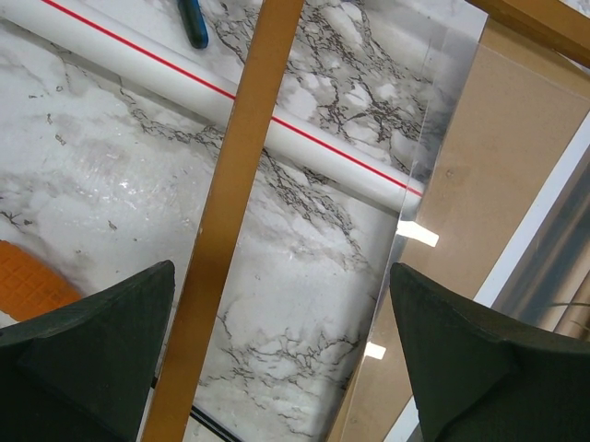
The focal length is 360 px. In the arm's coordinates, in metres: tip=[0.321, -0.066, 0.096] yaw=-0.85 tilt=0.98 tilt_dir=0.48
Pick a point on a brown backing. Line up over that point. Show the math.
Brown backing: pixel (514, 122)
Going straight down, the gripper lands at: (243, 263)
Error right in the picture ≈ 0.184 m
Error up in the picture ≈ 0.099 m
Picture right, in the arm's axes = (cos(yaw), sin(yaw)) = (cos(-0.85), sin(-0.85)) = (0.660, -0.751)
Picture up, in the arm's axes = (-sin(yaw), cos(yaw)) = (0.751, 0.660)
Move = error right * picture right + error up * picture up = 0.184 * (0.660, -0.751) + 0.099 * (0.751, 0.660) = (0.196, -0.073) m
New position = tip + move = (0.321, -0.066) + (0.196, -0.073) = (0.517, -0.139) m
Length of the move = sqrt(0.196^2 + (-0.073)^2) = 0.209 m
Lined up before the move (within 0.02 m)? 0.209 >= 0.02, so no
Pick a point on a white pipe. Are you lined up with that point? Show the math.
White pipe: pixel (68, 23)
Going straight down, the gripper lands at: (243, 263)
Error right in the picture ≈ -0.094 m
Error up in the picture ≈ 0.120 m
Picture right, in the arm's axes = (cos(yaw), sin(yaw)) = (cos(-0.85), sin(-0.85)) = (0.660, -0.751)
Picture up, in the arm's axes = (-sin(yaw), cos(yaw)) = (0.751, 0.660)
Move = error right * picture right + error up * picture up = -0.094 * (0.660, -0.751) + 0.120 * (0.751, 0.660) = (0.028, 0.150) m
New position = tip + move = (0.321, -0.066) + (0.028, 0.150) = (0.349, 0.084) m
Length of the move = sqrt(0.028^2 + 0.150^2) = 0.153 m
Lined up (within 0.02 m)? 0.153 >= 0.02, so no
